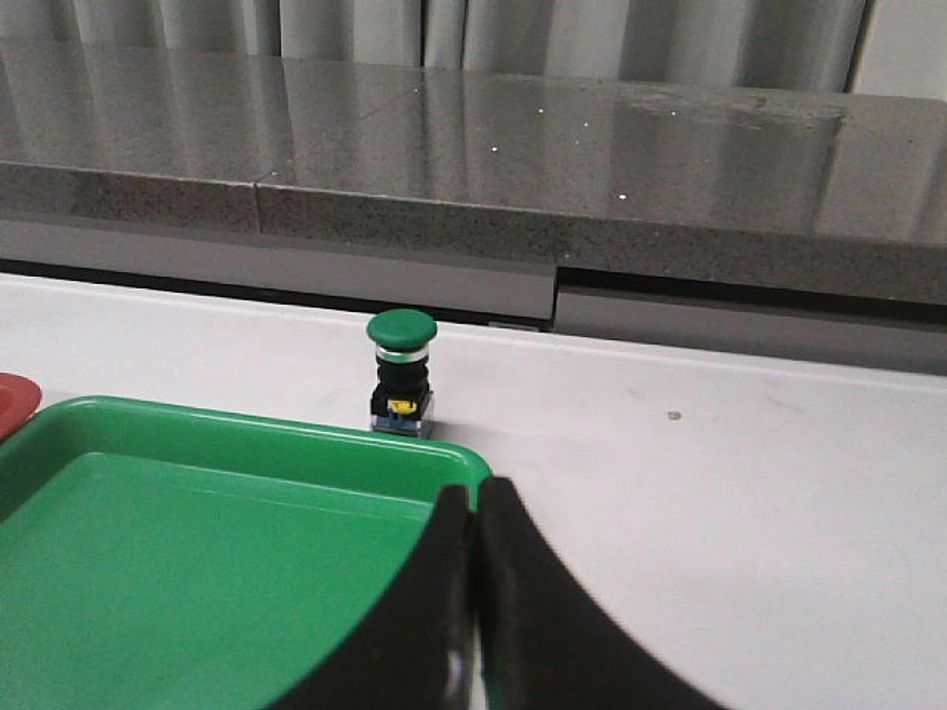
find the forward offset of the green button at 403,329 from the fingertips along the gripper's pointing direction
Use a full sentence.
The remaining forward travel before the fingers are even with the green button at 403,329 is 27.1 centimetres.
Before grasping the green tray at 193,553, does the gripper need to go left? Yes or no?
yes
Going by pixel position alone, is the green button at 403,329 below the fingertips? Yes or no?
No.
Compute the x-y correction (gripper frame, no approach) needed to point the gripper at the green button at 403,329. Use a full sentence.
The sideways and vertical offset from the gripper's axis to the green button at 403,329 is 4.0 centimetres left and 6.2 centimetres down.
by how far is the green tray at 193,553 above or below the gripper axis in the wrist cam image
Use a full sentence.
In the wrist camera image, the vertical offset of the green tray at 193,553 from the gripper's pointing line is 14.5 centimetres down.
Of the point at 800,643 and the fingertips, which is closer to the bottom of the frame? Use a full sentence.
The point at 800,643 is nearer the bottom of the frame than the fingertips.
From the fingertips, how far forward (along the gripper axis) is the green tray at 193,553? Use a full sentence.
The approach-axis offset between the TCP and the green tray at 193,553 is 18.8 centimetres.
